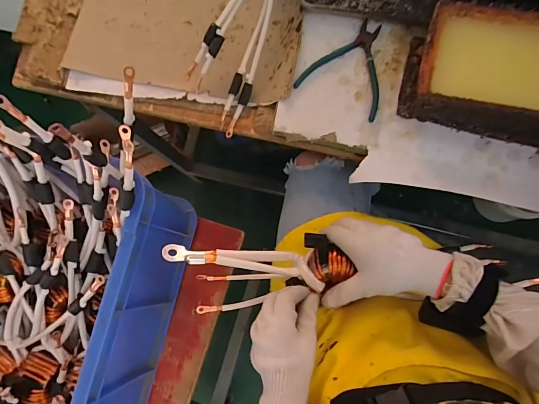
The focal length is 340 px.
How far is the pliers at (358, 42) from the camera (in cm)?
49.9
